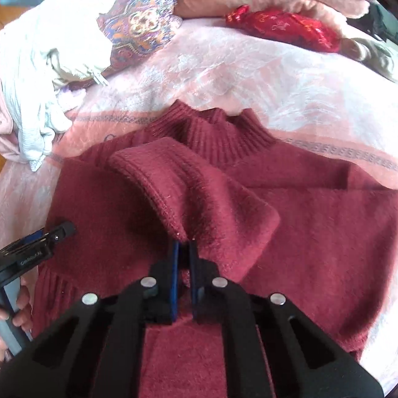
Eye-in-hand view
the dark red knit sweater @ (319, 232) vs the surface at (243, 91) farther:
The surface at (243, 91).
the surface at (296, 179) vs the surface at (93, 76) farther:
The surface at (93, 76).
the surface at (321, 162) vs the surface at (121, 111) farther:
The surface at (121, 111).
